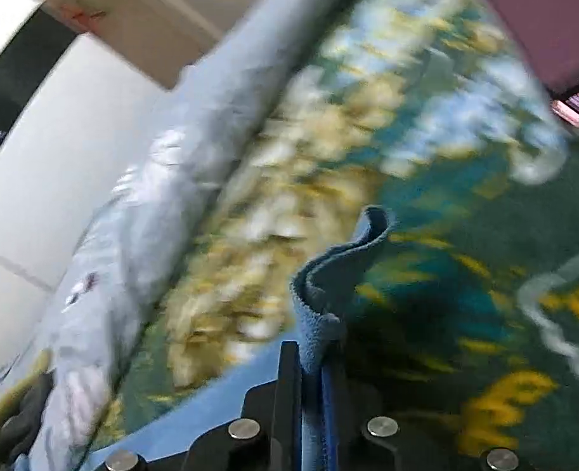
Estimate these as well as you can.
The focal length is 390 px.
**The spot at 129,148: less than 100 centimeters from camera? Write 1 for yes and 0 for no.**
0

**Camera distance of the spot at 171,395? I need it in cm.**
29.8 centimeters

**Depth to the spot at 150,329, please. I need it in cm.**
40.5 centimeters

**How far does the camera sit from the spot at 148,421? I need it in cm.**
30.9 centimeters

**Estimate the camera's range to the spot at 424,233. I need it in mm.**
185 millimeters

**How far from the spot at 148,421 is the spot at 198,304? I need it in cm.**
12.1 centimeters

